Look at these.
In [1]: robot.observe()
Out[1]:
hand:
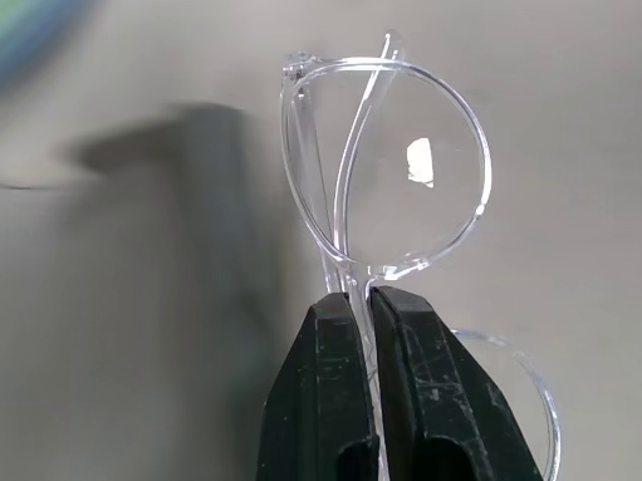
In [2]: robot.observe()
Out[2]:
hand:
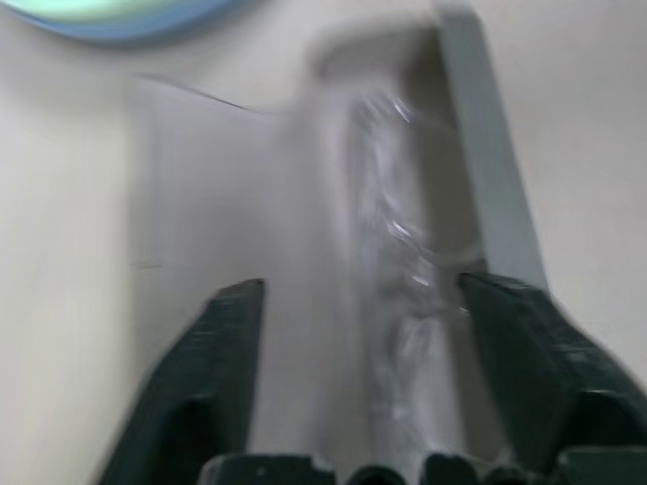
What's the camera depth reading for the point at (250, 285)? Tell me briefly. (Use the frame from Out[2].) 9.2 cm from the camera.
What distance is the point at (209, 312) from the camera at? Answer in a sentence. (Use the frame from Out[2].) It's roughly 7.6 cm from the lens.
